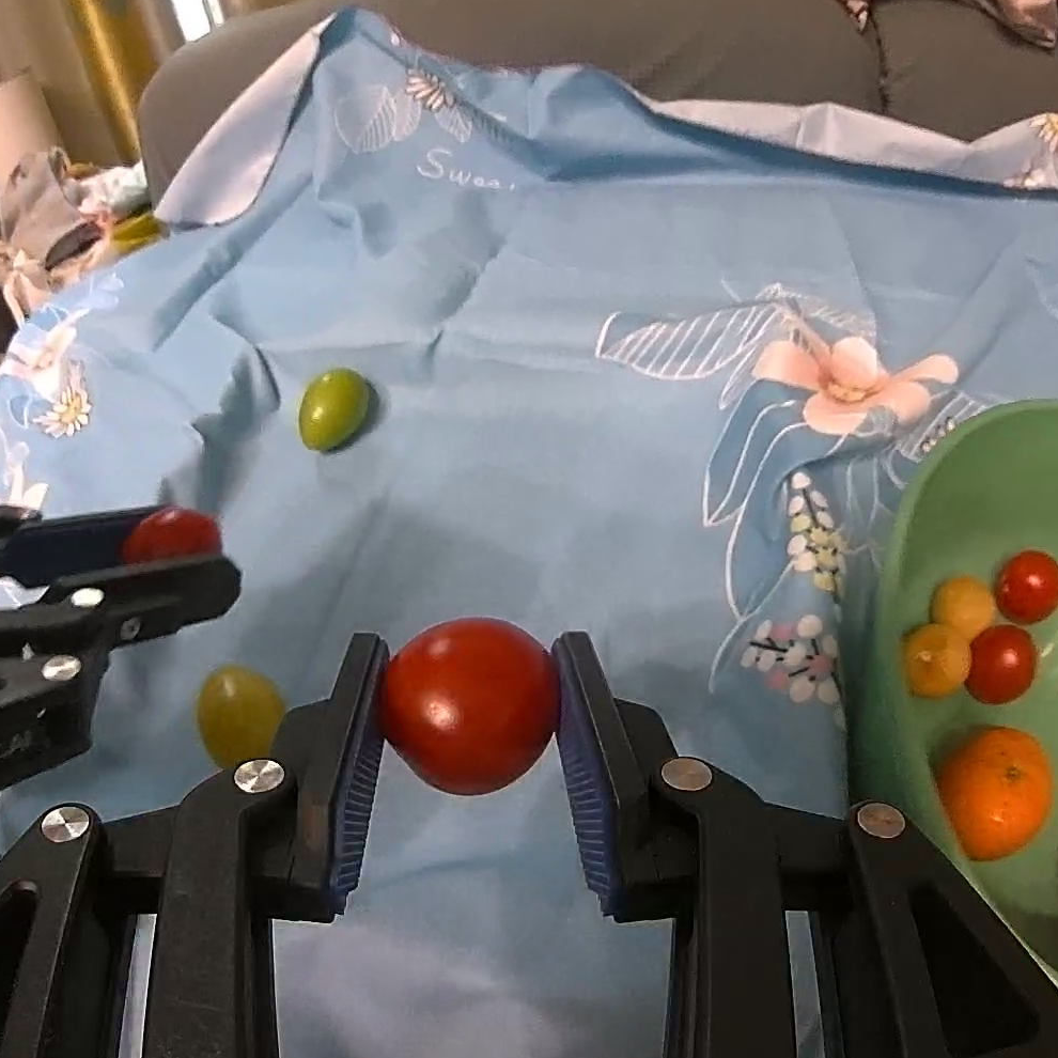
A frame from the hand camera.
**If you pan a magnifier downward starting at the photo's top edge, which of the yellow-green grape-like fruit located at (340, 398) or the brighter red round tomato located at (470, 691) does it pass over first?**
The yellow-green grape-like fruit.

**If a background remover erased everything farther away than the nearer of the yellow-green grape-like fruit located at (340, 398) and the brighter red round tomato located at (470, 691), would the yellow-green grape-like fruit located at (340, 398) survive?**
No.

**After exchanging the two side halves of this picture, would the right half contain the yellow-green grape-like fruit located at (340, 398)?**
Yes.

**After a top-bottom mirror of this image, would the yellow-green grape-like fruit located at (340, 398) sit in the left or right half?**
Left.

